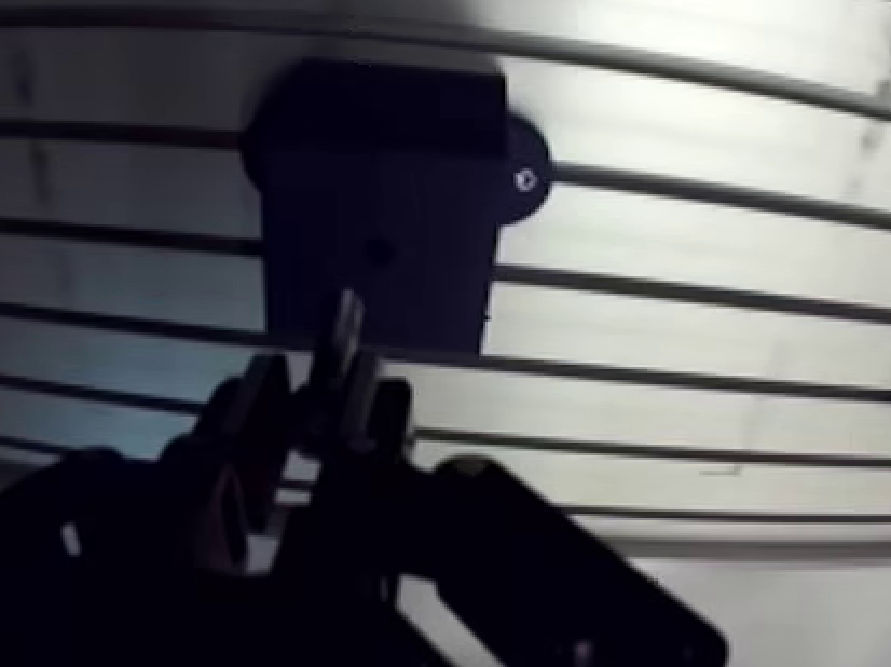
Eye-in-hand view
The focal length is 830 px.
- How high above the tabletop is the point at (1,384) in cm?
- ~0.0 centimeters.
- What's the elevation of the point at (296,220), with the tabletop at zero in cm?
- ~7.0 centimeters.
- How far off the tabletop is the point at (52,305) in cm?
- ~0.0 centimeters.
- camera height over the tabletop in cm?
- ~28.6 centimeters.
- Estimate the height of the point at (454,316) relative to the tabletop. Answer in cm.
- ~7.1 centimeters.
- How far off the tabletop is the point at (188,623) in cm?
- ~23.9 centimeters.
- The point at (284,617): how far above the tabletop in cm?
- ~23.6 centimeters.
